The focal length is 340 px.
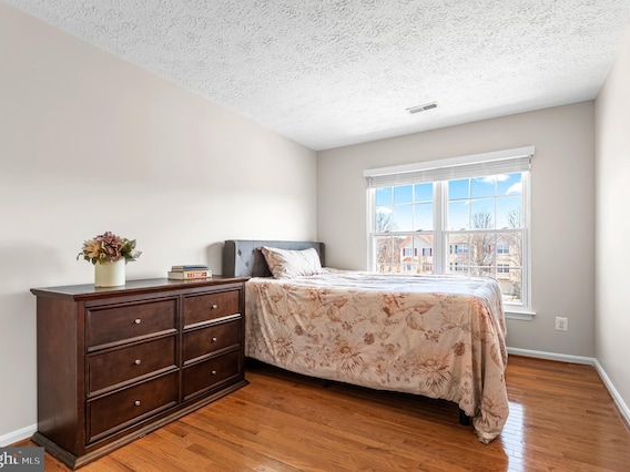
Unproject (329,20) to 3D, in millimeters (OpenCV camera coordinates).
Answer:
(90, -1265, 1997)

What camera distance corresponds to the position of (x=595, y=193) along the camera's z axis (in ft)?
9.76

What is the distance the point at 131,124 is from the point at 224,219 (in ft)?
3.61

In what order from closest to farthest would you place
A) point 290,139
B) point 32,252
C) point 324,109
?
point 32,252 → point 324,109 → point 290,139

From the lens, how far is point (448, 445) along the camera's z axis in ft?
5.89

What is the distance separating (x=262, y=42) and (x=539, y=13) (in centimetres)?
165

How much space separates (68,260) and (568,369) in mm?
3910

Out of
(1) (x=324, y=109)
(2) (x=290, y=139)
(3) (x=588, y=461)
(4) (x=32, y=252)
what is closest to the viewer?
(3) (x=588, y=461)

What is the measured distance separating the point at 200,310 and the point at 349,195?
2.62 metres

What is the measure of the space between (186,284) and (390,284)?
1.56 m

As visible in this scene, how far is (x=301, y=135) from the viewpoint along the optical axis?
4059mm

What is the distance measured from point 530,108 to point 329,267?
2.80 metres

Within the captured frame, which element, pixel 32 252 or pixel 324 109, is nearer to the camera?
pixel 32 252

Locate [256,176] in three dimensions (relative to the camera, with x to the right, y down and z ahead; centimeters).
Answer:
(-61, -63, 363)

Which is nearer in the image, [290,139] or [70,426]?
[70,426]

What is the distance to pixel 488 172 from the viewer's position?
11.4ft

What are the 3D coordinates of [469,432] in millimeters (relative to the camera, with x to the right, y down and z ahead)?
(887, 1125, 1930)

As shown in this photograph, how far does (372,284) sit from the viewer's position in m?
2.83

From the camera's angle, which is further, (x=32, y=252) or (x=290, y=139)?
(x=290, y=139)

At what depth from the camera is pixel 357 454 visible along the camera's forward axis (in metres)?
1.73

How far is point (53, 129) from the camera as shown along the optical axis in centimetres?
209

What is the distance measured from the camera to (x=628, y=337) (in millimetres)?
2031

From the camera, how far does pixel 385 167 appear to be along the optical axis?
162 inches
